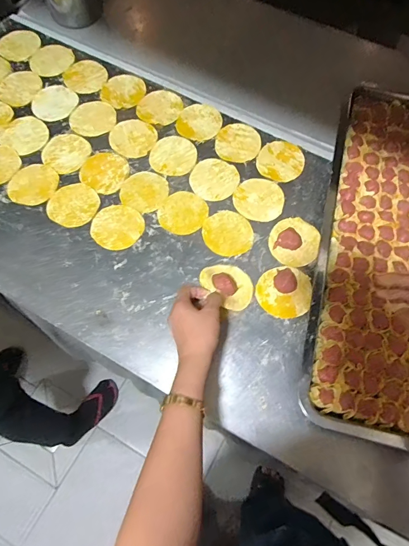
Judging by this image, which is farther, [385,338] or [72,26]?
[72,26]

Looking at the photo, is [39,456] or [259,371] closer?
[259,371]

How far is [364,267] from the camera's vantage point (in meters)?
0.54

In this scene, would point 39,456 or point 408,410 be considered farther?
point 39,456

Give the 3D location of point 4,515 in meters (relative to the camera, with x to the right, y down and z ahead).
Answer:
(-0.616, 0.744, 1.130)

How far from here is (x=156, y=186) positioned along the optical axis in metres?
0.63

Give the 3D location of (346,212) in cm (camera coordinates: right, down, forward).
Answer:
(22.3, -9.5, 57.9)

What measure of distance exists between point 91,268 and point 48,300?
7.7 centimetres

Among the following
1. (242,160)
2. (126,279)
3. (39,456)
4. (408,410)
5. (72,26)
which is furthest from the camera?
(39,456)

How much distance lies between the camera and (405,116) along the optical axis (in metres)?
0.65

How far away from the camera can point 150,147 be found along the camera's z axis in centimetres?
65.4

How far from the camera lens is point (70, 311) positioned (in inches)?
21.28

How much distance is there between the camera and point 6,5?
0.79 metres

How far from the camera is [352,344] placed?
0.50m

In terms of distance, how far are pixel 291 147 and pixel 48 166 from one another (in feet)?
1.41

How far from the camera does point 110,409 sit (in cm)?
124.8

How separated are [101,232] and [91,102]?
0.916 ft

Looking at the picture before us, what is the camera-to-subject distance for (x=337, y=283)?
1.752 feet

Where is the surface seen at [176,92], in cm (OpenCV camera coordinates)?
(-5.3, -34.8, 70.8)

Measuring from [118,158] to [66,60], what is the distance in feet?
0.88

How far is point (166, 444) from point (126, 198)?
403mm

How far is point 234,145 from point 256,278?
257mm

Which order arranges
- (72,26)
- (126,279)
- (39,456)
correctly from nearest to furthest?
(126,279) < (72,26) < (39,456)
